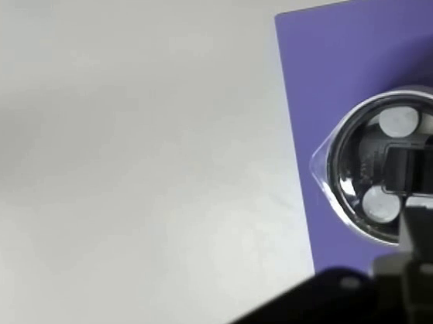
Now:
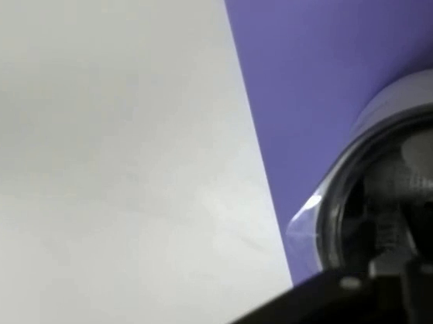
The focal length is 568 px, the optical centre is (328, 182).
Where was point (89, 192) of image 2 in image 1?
[172, 161]
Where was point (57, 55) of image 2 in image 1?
[163, 66]
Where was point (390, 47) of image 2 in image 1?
[382, 72]
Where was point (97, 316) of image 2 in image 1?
[167, 252]
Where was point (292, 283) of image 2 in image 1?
[307, 232]
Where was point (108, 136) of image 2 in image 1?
[190, 122]
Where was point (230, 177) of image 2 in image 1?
[270, 154]
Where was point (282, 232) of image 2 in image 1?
[303, 195]
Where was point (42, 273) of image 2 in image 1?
[132, 218]
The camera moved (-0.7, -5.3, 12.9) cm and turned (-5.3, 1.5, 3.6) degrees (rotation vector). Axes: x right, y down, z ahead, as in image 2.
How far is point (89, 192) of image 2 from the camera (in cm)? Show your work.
Match in image 1: (172, 161)
Lens distortion: small
Without the rotation = (172, 161) rotated by (5.3, -1.5, -3.6) degrees = (152, 118)
Shift in y = 118 - 192 = -74 px
Pixels from centre = 118 - 182 = -64 px
Depth = (focal length × move down - pixels from centre × move ahead) / shift = (568 × (-5.3) - (-64) × 12.9) / (-74) = (-3010.4 - (-825.6)) / (-74) = -2184.8 / (-74) = 29.5 cm
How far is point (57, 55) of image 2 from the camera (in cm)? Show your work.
Match in image 1: (163, 66)
Lens distortion: small
Without the rotation = (163, 66) rotated by (5.3, -1.5, -3.6) degrees = (134, 20)
Shift in x = 134 - 57 = 77 px
Pixels from centre = 134 - 328 = -194 px
Depth = (focal length × move right - pixels from centre × move ahead) / shift = (568 × (-0.7) - (-194) × 12.9) / 77 = (-397.6 - (-2502.6)) / 77 = 2105 / 77 = 27.3 cm
